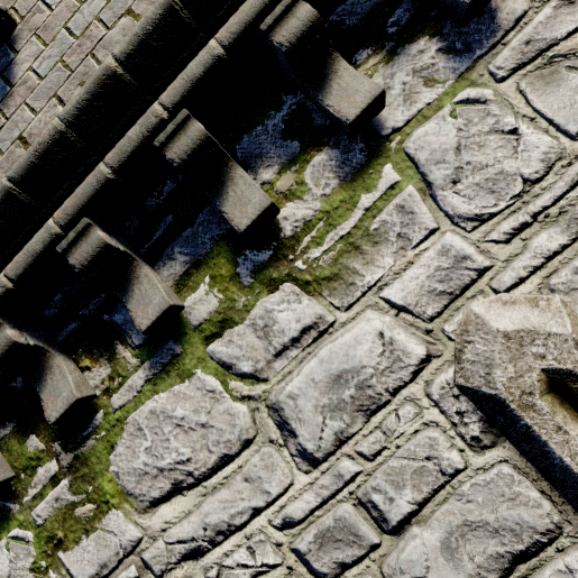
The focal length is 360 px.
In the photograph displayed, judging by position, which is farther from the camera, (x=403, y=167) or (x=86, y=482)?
(x=86, y=482)

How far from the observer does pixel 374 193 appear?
2.46 metres

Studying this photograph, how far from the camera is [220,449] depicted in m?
2.56

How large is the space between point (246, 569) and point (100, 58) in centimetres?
359

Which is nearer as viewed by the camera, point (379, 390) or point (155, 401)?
point (379, 390)

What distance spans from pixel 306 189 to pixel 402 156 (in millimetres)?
676

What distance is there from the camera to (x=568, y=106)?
2.23 m

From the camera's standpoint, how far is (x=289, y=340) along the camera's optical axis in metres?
2.51

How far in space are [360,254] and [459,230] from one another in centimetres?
65

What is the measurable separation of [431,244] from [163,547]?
288cm

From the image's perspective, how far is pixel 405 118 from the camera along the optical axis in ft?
8.03

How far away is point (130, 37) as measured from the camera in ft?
7.65

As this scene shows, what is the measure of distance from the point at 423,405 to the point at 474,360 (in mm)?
427

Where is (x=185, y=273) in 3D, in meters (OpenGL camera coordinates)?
(-0.77, 0.11, -2.72)

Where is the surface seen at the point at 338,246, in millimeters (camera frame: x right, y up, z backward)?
(345, 291, -2481)

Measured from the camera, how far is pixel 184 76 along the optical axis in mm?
2368

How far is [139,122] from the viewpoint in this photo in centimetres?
243

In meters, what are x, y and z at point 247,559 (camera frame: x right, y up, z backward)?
(-0.29, -1.89, -2.46)

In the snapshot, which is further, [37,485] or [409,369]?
[37,485]

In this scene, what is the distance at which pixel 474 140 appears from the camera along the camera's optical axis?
7.67ft

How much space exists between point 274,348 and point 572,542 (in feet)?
7.05
